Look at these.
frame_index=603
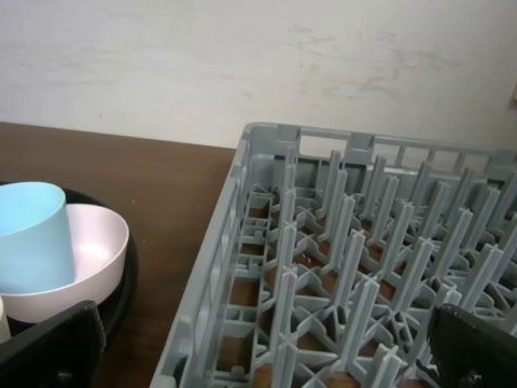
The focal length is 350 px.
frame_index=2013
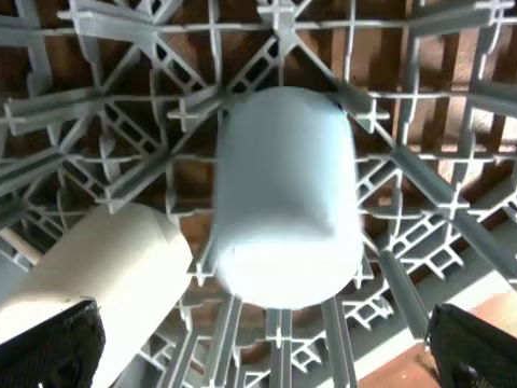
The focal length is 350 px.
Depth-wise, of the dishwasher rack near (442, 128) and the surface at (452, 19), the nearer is the surface at (452, 19).
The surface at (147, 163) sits 20.7 cm from the camera.
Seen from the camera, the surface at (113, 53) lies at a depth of 21.0 cm.
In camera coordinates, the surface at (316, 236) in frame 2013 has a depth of 13.5 cm.
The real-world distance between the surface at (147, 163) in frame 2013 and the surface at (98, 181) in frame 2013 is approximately 5.4 cm.
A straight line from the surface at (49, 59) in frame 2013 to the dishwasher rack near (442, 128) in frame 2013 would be 25.0 cm long.
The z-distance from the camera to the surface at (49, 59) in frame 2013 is 21.8 cm.
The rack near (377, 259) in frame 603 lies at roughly 37.4 cm from the camera.
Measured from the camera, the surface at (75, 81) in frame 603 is 60.5 cm away.
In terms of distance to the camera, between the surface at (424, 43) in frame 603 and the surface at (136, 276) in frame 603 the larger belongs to the surface at (424, 43) in frame 603.
